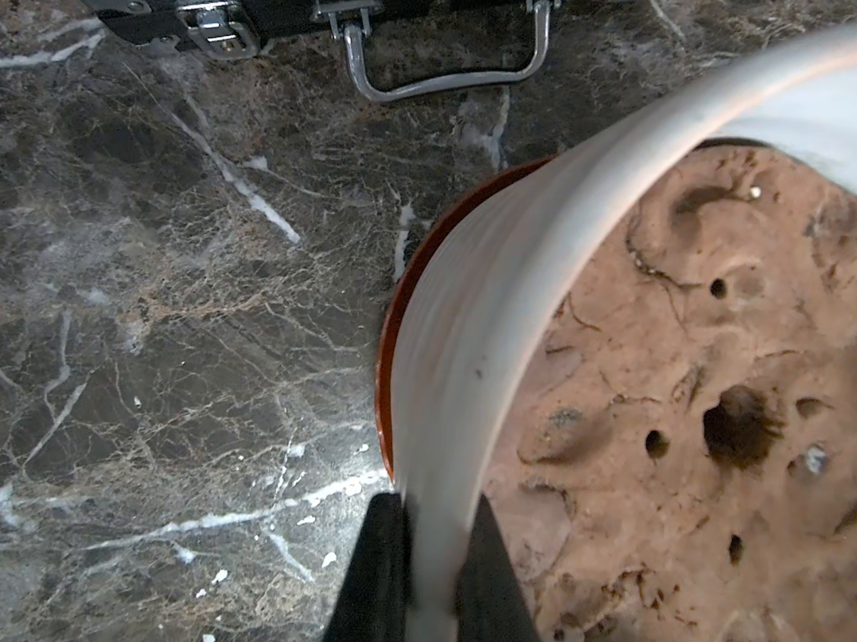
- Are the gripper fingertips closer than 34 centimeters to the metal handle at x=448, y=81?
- Yes
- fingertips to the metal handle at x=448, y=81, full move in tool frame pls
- Right by 0.9 centimeters / up by 5.6 centimeters / forward by 18.6 centimeters
